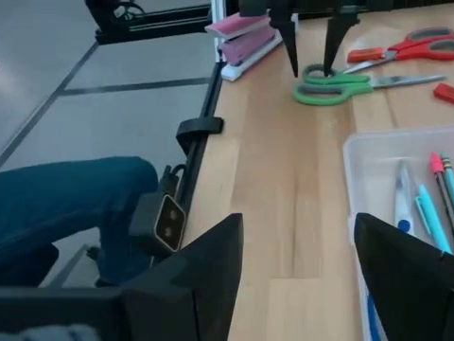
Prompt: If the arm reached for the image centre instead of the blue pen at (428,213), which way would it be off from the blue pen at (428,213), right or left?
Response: Left

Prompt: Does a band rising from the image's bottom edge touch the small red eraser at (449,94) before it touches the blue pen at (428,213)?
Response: No

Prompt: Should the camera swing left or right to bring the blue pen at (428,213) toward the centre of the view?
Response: Right

